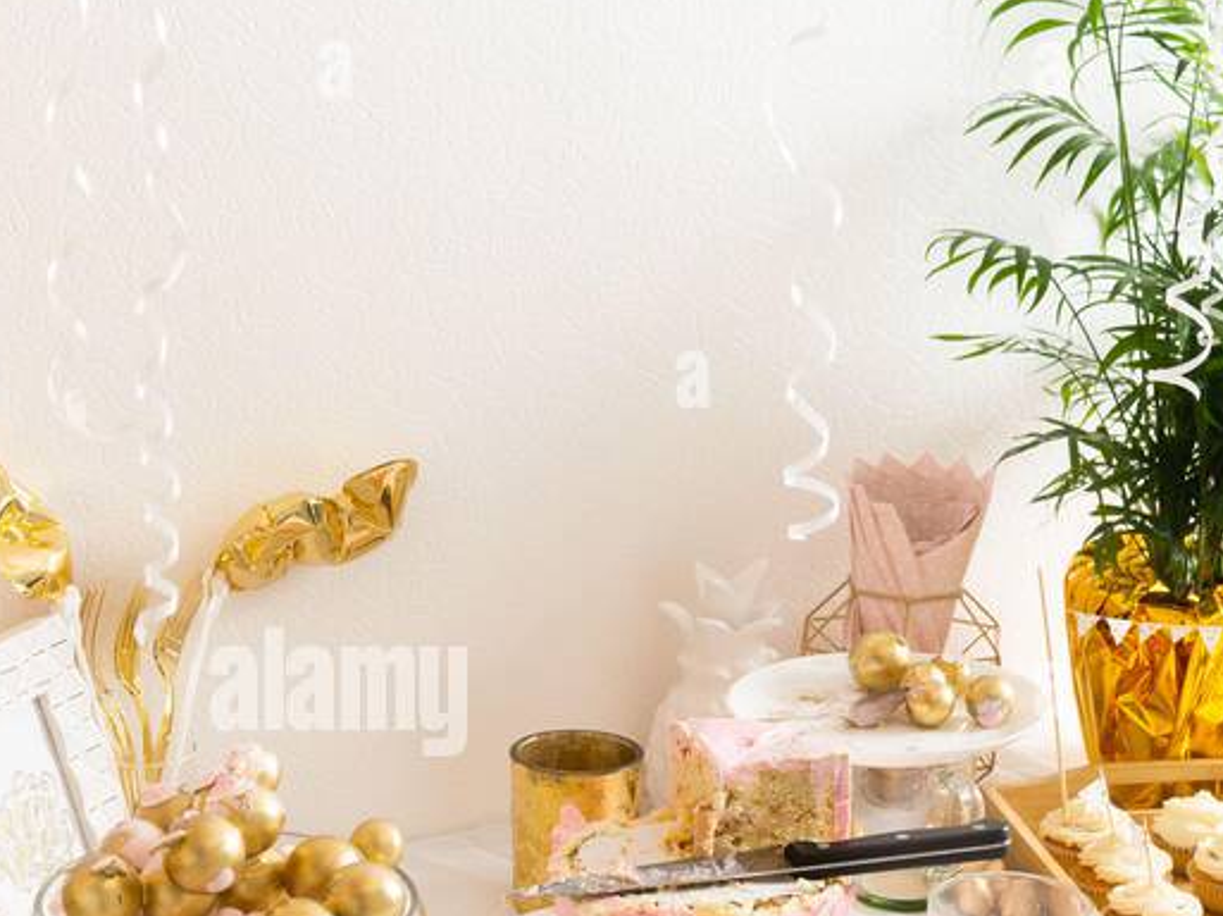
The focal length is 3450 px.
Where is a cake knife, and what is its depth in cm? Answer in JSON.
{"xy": [785, 867], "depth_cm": 194.8}
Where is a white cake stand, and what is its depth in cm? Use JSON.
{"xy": [885, 750], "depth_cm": 206.4}
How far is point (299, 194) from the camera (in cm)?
211.9
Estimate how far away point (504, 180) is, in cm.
217.4
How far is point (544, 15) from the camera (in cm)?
215.3
